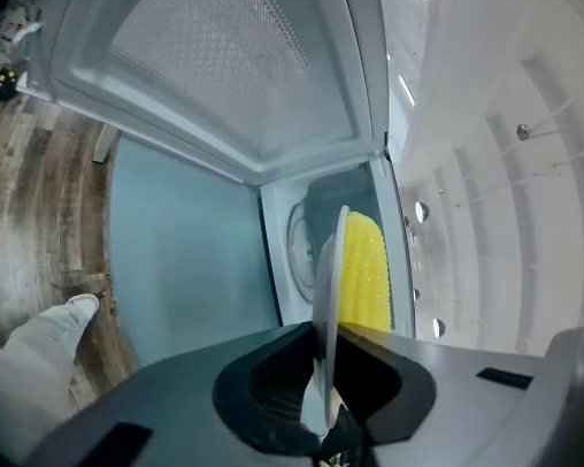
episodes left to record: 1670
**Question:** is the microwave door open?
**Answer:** yes, it's open

**Question:** Based on this photo, what's the distance between the corn near x=367, y=273 and the surface at x=337, y=129? In centimeters, please.
**Answer:** 18.1

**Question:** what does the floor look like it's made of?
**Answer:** it looks like wood or wood-style planks.

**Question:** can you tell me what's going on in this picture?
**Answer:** a gripper is holding a white plate with yellow corn on it in front of an open microwave, with a wood-look floor and someone's leg off to the side.

**Question:** What's the camera's distance to the surface at x=302, y=140? In centimeters, please.
**Answer:** 21.7

**Question:** Which one's nearer, the corn near x=367, y=273 or the surface at x=269, y=91?
**Answer:** corn near x=367, y=273

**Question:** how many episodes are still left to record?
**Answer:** there are 1670 episodes left to record.

